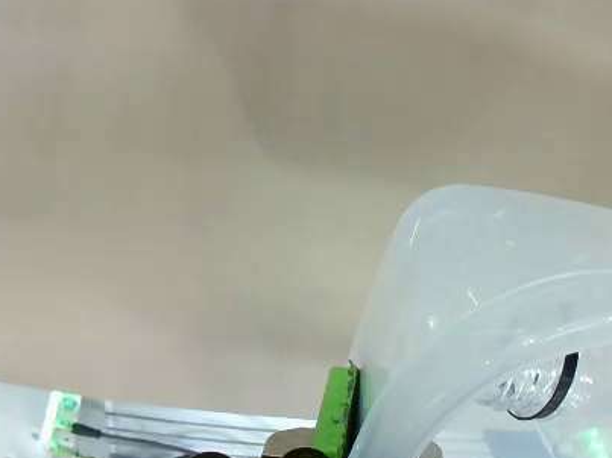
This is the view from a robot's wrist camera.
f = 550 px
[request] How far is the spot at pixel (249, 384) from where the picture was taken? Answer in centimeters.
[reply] 38.8 centimeters
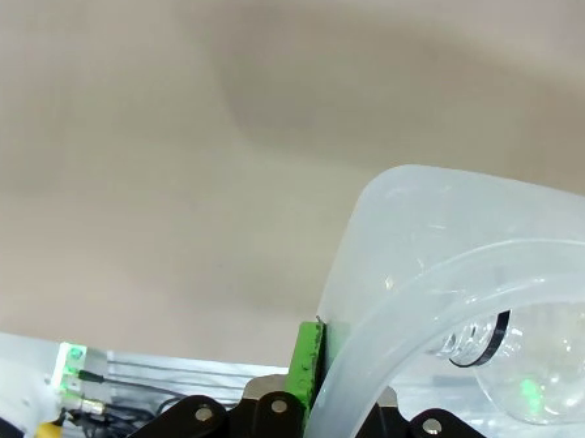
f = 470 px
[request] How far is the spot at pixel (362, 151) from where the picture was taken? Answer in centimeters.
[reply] 30.3 centimeters
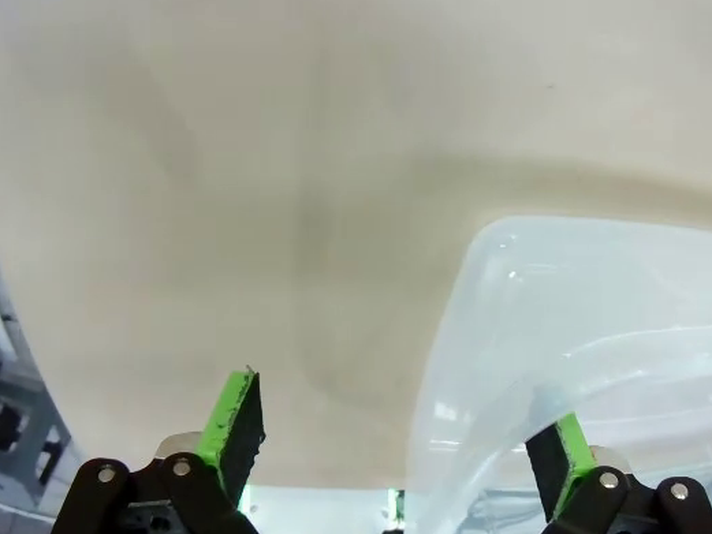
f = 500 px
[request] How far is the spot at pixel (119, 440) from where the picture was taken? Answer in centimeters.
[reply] 27.3 centimeters
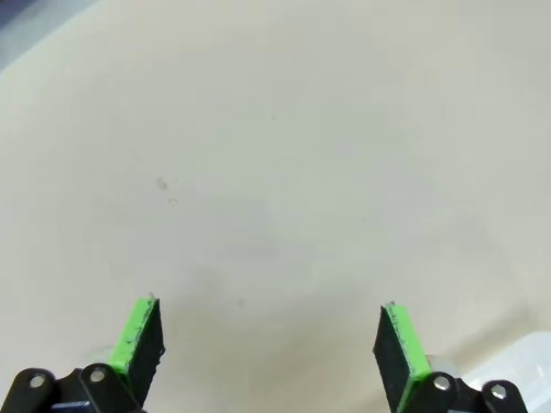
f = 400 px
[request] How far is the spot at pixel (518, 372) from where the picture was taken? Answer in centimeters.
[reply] 22.1 centimeters
